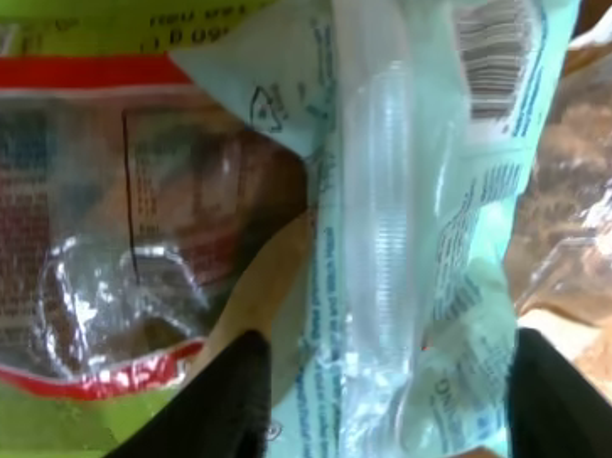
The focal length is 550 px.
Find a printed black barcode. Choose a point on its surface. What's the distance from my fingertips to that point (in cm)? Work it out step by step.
Where the fingertips would meet: pixel (376, 360), depth ≈ 9.5 cm
Printed black barcode: pixel (498, 24), depth ≈ 9.9 cm
Forward = object depth - fingertip depth = 9.9 - 9.5 = 0.4 cm
Right of the fingertips ≈ 2.2 cm
Down from the fingertips ≈ -6.0 cm
Total distance = √(forward² + right² + down²) = √(0.4² + 2.2² + (-6.0)²) = 6.4 cm
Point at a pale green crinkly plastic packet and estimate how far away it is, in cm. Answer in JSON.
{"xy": [407, 103], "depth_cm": 9.0}
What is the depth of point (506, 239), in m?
0.132
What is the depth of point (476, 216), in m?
0.113
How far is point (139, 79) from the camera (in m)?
0.116
